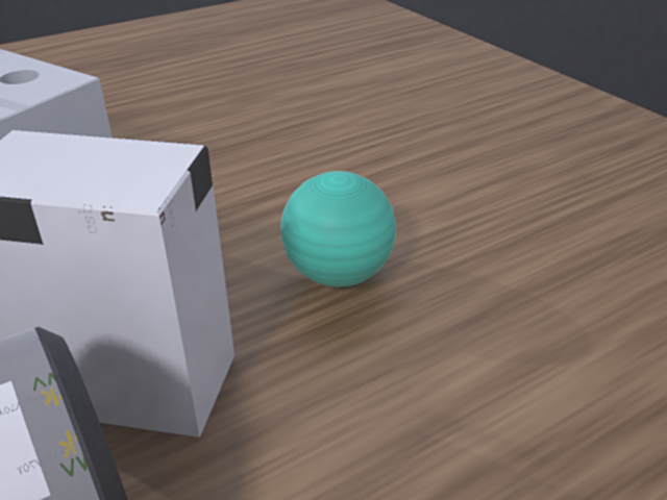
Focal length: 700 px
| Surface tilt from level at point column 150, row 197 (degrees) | 0 |
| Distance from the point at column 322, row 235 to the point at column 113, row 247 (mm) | 85 |
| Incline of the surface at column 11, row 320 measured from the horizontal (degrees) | 90 |
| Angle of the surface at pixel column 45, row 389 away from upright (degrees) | 75 |
